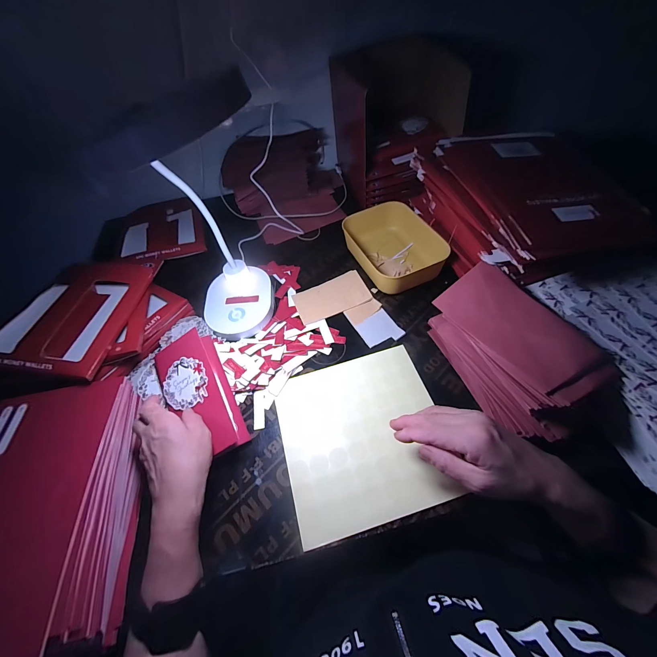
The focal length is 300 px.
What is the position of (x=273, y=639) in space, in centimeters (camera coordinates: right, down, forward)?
(-5.4, 30.4, 28.9)

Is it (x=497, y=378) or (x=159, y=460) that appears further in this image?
(x=497, y=378)

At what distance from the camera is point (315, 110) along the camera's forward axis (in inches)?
27.82

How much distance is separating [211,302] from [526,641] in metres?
0.542

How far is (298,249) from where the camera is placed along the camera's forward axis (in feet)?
2.056

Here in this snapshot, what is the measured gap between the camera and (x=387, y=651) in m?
0.220

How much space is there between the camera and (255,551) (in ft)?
1.103

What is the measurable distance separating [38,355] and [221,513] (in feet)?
1.095

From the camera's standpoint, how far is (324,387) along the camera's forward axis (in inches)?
17.70

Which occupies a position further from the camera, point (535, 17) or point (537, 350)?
point (535, 17)

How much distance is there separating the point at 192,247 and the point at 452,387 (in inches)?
23.52

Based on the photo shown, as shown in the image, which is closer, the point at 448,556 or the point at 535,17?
the point at 448,556

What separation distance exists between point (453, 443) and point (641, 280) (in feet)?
1.270

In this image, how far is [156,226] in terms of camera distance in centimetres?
71.4

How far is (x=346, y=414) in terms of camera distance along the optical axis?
16.58 inches

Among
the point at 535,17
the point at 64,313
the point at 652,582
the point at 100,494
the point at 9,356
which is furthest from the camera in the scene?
the point at 535,17

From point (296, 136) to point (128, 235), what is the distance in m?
0.448

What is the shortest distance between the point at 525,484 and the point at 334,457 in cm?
21.1

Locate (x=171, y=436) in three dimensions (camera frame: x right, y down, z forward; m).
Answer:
(-0.172, 0.118, 0.323)

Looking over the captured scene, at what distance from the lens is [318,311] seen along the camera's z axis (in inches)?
20.52

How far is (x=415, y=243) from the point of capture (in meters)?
0.594

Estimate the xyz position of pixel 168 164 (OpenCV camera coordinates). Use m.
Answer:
(-0.367, -0.375, 0.677)

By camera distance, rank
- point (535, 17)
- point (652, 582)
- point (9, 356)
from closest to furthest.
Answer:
point (652, 582), point (9, 356), point (535, 17)
